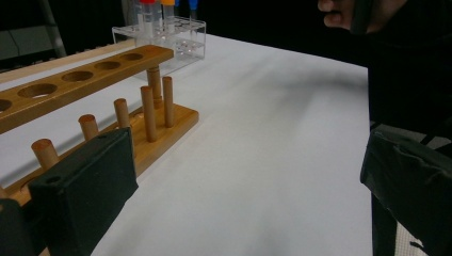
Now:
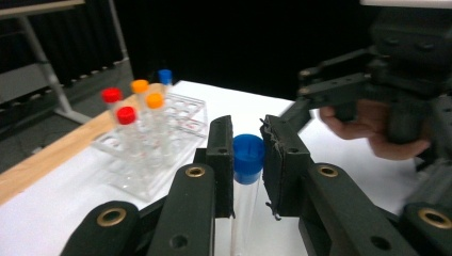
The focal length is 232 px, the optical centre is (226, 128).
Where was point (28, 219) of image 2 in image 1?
hidden
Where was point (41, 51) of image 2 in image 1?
[50, 14]
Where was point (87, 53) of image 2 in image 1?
[93, 27]
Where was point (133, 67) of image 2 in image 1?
hidden
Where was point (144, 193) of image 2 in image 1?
hidden
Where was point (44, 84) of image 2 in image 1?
[50, 47]
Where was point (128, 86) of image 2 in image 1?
hidden
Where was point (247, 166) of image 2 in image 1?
moved
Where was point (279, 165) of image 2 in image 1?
on the gripper
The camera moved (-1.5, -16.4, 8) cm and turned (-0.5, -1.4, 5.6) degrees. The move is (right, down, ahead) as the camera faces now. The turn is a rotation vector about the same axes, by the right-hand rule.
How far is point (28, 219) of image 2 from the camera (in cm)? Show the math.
In image 1: hidden, so can't triangulate
Depth ≈ 28.6 cm
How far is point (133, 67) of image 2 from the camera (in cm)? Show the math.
In image 1: hidden, so can't triangulate
Depth ≈ 145.8 cm
